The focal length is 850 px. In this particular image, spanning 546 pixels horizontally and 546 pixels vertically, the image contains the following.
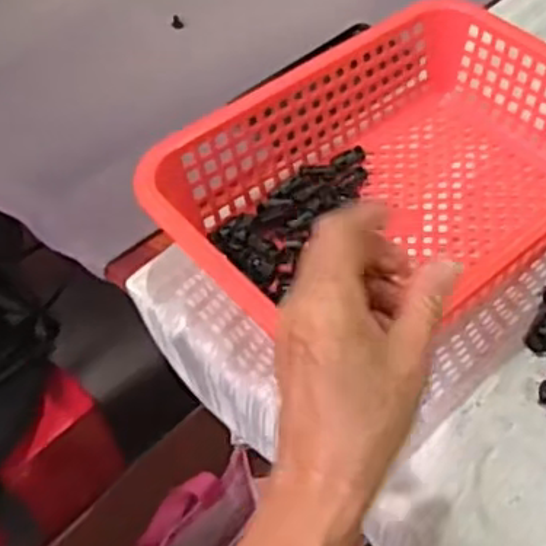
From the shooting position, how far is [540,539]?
1.473ft

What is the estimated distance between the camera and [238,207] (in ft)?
1.961

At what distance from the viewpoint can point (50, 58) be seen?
2.385 ft

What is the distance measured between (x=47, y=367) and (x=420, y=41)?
43.5cm

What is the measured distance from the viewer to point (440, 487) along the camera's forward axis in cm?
47.1

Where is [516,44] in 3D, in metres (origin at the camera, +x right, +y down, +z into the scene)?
(0.177, -0.167, 0.588)

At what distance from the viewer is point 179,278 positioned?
58.8 cm

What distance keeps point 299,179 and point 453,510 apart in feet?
0.842

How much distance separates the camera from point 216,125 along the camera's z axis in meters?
0.563

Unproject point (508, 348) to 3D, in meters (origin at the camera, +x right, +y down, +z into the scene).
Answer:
(0.146, 0.047, 0.516)

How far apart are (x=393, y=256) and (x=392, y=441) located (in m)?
0.094

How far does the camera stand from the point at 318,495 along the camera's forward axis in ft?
1.120

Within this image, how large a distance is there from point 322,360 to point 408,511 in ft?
0.540

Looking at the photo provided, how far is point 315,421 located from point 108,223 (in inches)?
13.62

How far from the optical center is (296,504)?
34.6 cm

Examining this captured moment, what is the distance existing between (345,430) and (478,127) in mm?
364

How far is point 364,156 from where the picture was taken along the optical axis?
623mm

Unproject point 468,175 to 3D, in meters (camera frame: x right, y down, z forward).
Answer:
(0.144, -0.072, 0.609)
